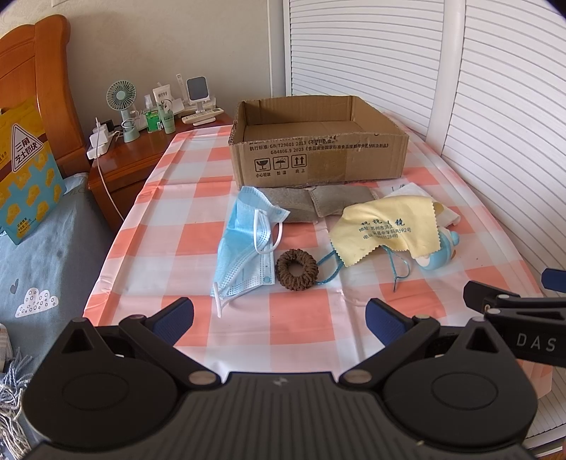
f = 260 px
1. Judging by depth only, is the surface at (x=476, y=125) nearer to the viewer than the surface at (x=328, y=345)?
No.
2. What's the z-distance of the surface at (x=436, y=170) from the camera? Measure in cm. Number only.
39.5
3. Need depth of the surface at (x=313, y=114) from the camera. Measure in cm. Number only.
52.5
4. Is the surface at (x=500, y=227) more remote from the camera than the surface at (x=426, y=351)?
Yes.
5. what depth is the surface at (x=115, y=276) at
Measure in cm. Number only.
26.6
